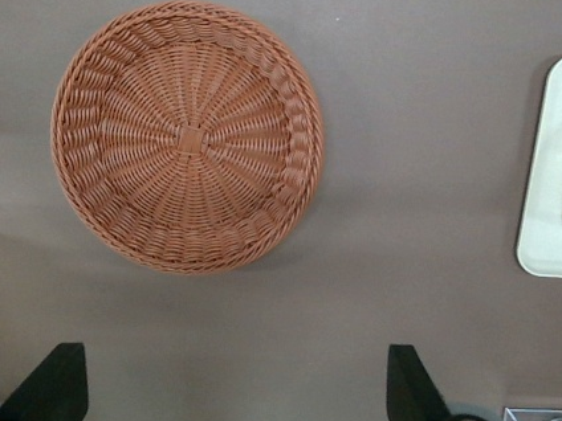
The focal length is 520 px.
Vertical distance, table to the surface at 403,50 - 0.0 centimeters.
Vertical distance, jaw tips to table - 44.9 centimeters.
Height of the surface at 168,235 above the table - 2.1 centimeters.
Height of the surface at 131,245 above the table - 4.7 centimeters.
